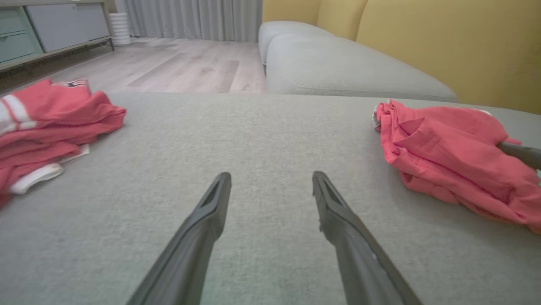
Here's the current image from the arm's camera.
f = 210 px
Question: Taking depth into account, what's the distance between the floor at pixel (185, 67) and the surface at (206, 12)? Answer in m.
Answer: 1.79

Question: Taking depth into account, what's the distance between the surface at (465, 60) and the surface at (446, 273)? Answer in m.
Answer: 0.83

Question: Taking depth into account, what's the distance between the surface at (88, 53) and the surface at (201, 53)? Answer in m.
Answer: 1.22

